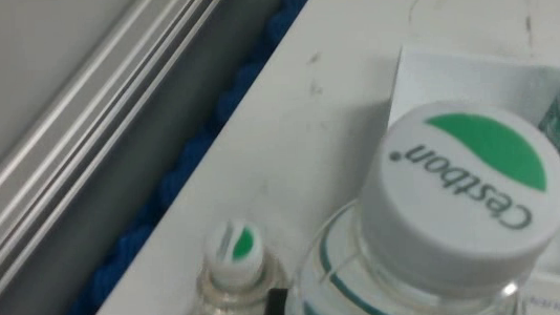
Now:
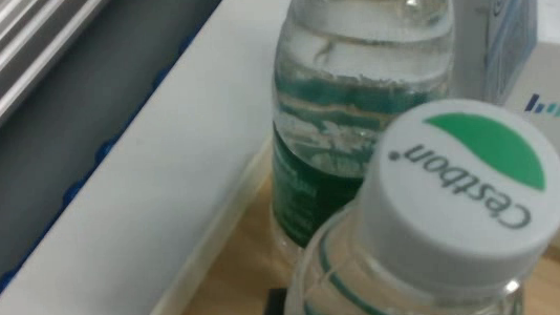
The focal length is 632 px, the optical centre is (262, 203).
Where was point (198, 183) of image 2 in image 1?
[179, 301]
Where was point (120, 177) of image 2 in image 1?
[130, 297]
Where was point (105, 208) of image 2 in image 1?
out of view
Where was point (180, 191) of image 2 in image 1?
[168, 307]
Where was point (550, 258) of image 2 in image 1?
out of view
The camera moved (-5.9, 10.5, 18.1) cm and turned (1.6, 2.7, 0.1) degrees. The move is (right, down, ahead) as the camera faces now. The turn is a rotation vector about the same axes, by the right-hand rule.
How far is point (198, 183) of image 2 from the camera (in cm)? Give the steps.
Match in image 1: (179, 301)
Lens distortion: small
Without the rotation = (179, 301) rotated by (-1.6, -2.7, -0.1) degrees = (148, 320)
Parallax in y = 320 - 183 = 137 px
Pixels from centre = 320 - 203 = 117 px
Depth = (focal length · move down - pixels from centre · move ahead) / parallax = (632 · 10.5 - 117 · 18.1) / 137 = (6636 - 2117.7) / 137 = 4518.3 / 137 = 33.0 cm
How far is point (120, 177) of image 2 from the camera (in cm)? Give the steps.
Match in image 1: (130, 297)
Lens distortion: small
Without the rotation = (130, 297) rotated by (-1.6, -2.7, -0.1) degrees = (98, 317)
Parallax in y = 317 - 177 = 140 px
Pixels from centre = 317 - 203 = 114 px
Depth = (focal length · move down - pixels from centre · move ahead) / parallax = (632 · 10.5 - 114 · 18.1) / 140 = (6636 - 2063.4) / 140 = 4572.6 / 140 = 32.7 cm
